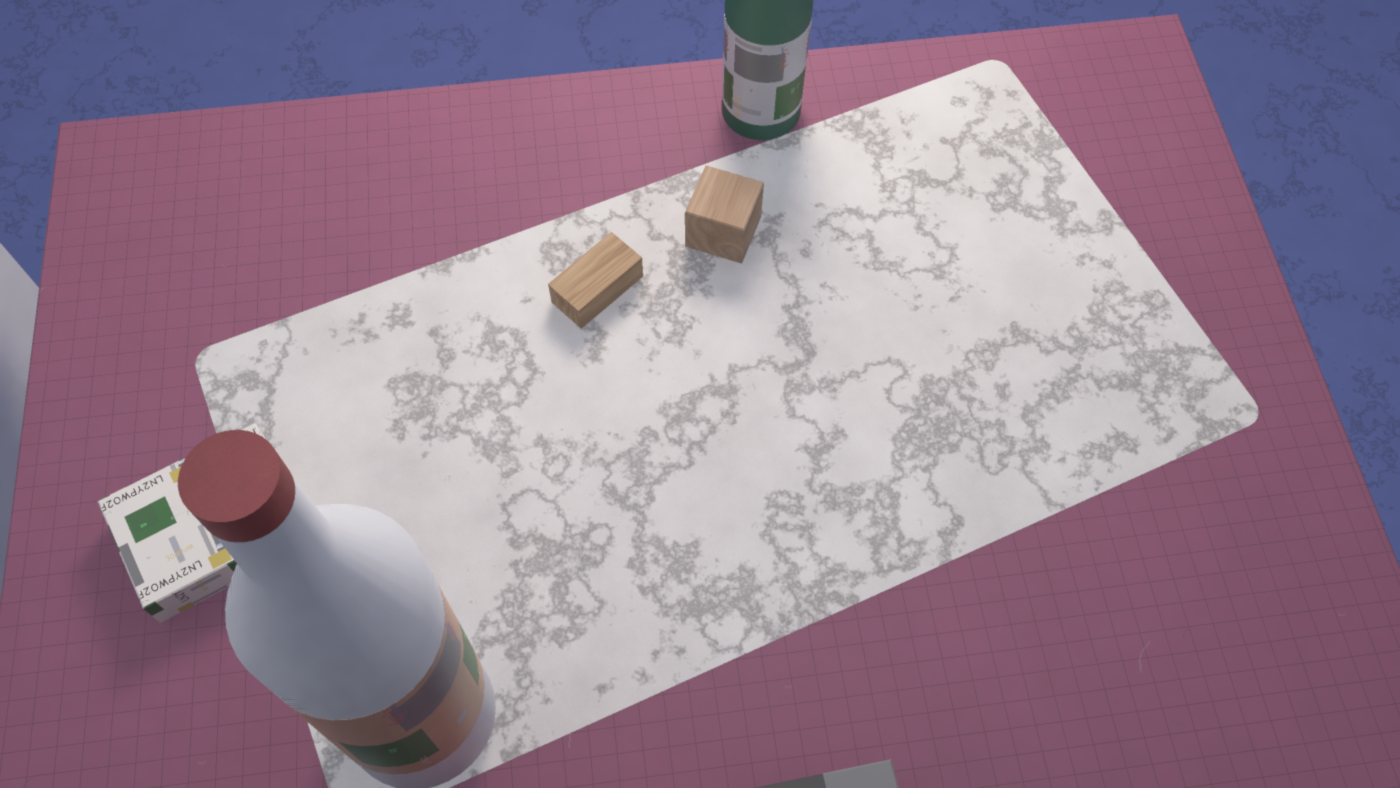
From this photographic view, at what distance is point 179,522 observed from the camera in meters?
0.667

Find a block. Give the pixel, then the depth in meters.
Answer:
[596, 280], 0.741 meters

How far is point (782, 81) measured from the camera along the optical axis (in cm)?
76.8

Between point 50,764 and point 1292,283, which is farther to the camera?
point 1292,283

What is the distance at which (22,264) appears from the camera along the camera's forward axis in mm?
1557

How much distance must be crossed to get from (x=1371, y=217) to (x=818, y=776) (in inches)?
52.37

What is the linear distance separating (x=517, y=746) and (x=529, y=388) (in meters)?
0.202

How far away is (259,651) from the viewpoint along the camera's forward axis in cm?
45.4

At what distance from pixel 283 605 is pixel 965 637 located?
369mm

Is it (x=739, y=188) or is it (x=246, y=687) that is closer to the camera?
(x=246, y=687)

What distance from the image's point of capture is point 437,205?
0.790 meters

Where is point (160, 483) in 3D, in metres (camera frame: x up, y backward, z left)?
(-0.048, -0.677, 0.286)

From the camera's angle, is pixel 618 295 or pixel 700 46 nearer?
pixel 618 295

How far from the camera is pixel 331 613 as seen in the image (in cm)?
44.1

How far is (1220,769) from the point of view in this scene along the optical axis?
63.7 cm

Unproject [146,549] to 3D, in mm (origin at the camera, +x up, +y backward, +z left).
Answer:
(-80, -660, 287)

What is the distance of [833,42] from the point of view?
172.7cm

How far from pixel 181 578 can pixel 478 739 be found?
17.7 centimetres
